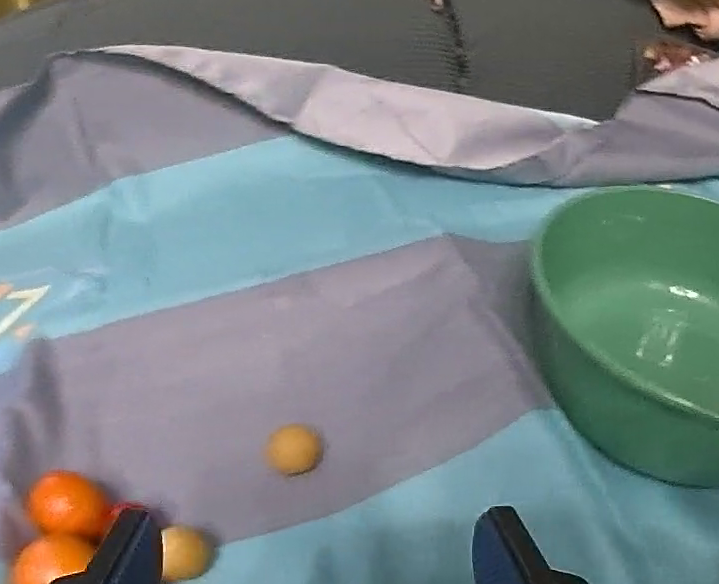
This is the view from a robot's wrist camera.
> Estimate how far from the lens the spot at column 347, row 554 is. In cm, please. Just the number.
26.8
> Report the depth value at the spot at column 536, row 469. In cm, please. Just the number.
27.3
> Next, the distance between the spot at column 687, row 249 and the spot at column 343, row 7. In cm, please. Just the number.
41.7
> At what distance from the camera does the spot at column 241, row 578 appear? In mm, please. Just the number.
260
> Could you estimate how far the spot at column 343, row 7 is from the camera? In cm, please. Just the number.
59.7
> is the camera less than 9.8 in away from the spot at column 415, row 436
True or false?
false
